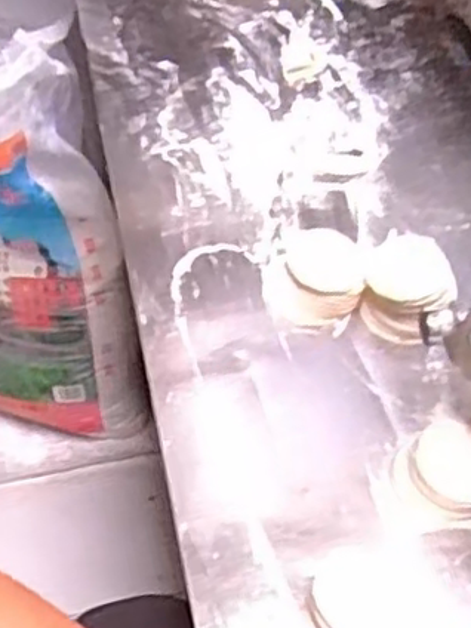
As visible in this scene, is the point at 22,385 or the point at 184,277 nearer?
the point at 184,277

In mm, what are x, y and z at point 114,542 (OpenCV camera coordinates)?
(-222, 418, 1568)

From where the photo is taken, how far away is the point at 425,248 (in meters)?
0.77

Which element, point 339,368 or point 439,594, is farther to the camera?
point 339,368

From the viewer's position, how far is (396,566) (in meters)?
0.62

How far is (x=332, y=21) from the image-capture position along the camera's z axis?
1062mm

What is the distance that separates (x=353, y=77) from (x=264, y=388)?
17.00 inches

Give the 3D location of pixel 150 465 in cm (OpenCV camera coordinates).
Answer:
(-15.5, 27.6, 157.2)

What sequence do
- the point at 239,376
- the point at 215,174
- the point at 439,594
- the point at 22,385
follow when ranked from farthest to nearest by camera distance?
the point at 22,385 > the point at 215,174 > the point at 239,376 > the point at 439,594

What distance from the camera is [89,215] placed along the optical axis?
133.0 centimetres

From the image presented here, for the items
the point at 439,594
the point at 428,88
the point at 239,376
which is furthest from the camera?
the point at 428,88

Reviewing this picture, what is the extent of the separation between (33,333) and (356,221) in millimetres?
752

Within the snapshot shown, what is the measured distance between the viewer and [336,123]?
939mm

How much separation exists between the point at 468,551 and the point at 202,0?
74.4 centimetres

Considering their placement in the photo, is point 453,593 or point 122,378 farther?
point 122,378

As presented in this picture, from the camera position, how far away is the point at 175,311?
78.4cm

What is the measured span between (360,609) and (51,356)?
96.5 centimetres

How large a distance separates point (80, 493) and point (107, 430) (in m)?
0.13

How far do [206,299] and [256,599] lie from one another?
28.6 cm

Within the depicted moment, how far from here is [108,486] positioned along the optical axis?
158.2cm

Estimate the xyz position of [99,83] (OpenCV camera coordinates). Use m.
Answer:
(-0.148, -0.250, 0.991)

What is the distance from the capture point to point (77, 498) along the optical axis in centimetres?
158.8

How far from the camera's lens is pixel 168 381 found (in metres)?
0.73
